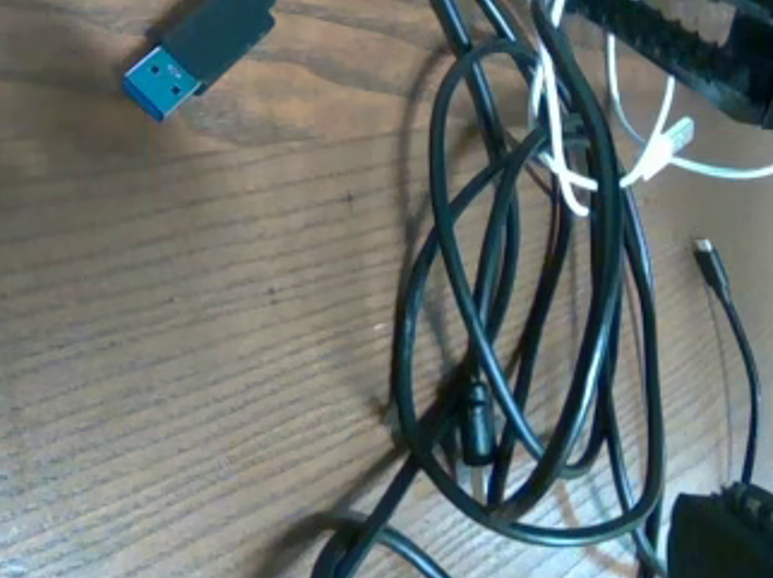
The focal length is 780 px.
> Is the blue-tipped USB plug at pixel column 200, row 49 on the gripper's line, within 20 millimeters?
A. Yes
B. No
B. No
> Along the gripper's axis, how far is the blue-tipped USB plug at pixel column 200, row 49 ahead of the jaws?
A. 213 millimeters
B. 425 millimeters
C. 107 millimeters
C. 107 millimeters
